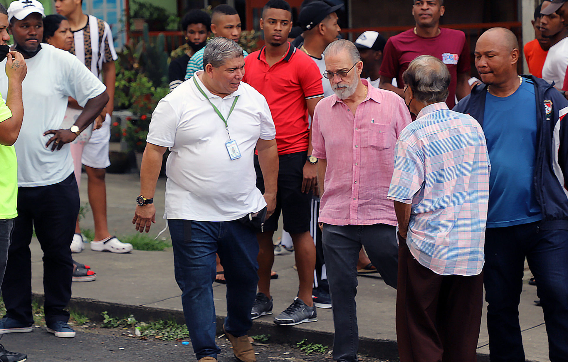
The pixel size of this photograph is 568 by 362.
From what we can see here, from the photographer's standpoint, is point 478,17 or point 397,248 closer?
point 397,248

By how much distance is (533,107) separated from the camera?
824cm

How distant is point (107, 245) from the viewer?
15283 mm

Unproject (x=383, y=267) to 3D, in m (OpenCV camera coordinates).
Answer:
(0.56, 0.49, 9.28)

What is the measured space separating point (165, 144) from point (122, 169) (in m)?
15.6

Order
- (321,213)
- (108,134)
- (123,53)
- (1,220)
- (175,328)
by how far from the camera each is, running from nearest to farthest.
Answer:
(1,220) → (321,213) → (175,328) → (108,134) → (123,53)

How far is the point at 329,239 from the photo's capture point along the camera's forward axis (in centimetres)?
939

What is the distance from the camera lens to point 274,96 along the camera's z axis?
36.8 feet

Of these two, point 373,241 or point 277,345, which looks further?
point 277,345

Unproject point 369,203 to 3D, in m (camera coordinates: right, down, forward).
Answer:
(0.48, 0.13, 9.15)

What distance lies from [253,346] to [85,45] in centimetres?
451

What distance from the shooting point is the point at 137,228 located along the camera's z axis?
9.54m

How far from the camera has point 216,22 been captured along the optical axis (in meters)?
13.3

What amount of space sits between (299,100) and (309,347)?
181 cm

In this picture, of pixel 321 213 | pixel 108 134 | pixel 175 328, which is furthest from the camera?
pixel 108 134

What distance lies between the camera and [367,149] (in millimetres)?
9197

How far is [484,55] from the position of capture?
8.26 meters

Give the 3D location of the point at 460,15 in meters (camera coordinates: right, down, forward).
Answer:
(3.23, -3.03, 29.99)

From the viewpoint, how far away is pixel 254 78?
11404mm

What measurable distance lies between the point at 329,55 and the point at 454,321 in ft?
6.34

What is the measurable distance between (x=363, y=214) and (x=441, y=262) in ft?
4.92

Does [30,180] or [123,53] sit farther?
[123,53]

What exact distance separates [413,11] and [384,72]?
49 centimetres
